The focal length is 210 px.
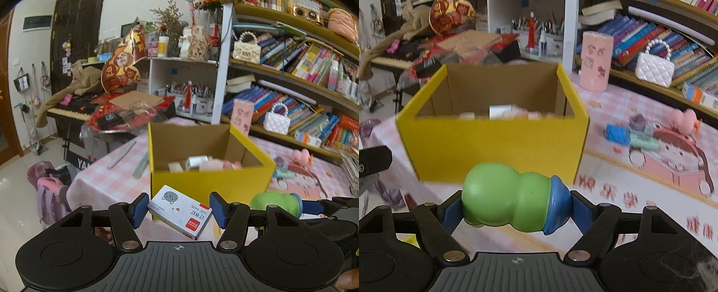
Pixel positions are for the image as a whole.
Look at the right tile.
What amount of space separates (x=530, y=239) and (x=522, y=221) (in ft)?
0.48

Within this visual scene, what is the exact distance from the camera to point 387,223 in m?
0.06

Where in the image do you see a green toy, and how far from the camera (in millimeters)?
(506, 198), 117 millimeters

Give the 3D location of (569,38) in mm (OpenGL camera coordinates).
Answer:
(110, 353, -641)

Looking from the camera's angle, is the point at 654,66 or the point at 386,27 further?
the point at 386,27

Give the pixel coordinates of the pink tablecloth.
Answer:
[651,191]

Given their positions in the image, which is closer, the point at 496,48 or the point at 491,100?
the point at 491,100

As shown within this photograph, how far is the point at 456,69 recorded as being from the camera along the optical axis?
39.2cm

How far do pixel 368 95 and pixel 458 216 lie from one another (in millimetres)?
2634

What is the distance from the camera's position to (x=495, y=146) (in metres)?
0.26

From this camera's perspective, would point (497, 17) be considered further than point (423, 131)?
Yes

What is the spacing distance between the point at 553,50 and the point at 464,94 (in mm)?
532

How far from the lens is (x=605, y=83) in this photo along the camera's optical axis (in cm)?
57.8

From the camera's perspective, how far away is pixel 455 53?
2.164ft

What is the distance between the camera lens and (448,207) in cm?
10.0

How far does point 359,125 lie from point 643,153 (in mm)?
1678

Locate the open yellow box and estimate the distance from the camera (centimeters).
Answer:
[495,141], 25.1 centimeters

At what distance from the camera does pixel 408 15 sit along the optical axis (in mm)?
989

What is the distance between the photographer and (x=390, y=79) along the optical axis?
2.12 m

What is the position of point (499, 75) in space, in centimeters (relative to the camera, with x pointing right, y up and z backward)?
(-7.8, 14.3, -40.9)
